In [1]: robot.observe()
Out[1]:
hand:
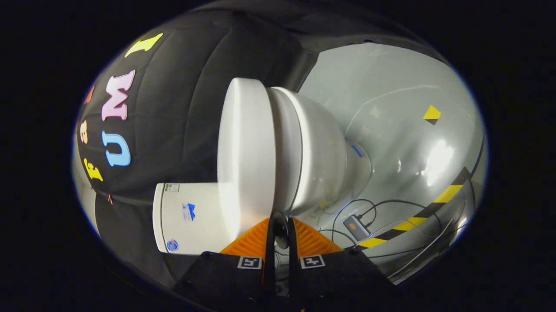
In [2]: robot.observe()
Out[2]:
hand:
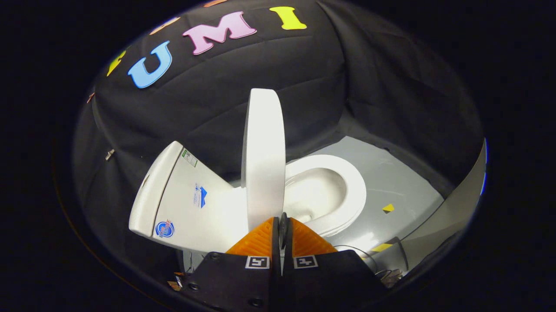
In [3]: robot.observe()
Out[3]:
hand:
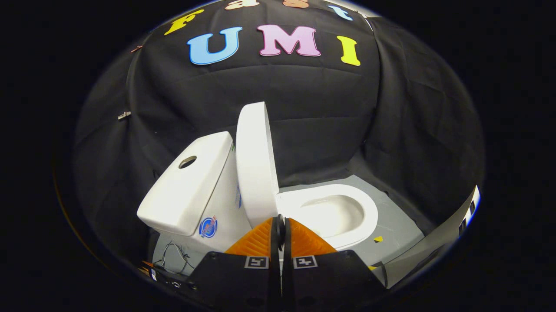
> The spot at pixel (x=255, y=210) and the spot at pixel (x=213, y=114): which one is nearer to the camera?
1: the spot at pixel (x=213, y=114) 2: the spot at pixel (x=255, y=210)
2
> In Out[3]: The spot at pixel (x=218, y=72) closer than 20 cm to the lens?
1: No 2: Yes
1
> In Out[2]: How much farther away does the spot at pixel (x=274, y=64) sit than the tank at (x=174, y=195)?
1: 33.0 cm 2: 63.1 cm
1
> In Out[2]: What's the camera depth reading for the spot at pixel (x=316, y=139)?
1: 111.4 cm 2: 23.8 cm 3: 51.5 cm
1
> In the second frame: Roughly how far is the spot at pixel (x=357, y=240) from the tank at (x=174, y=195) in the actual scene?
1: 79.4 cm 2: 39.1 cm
1
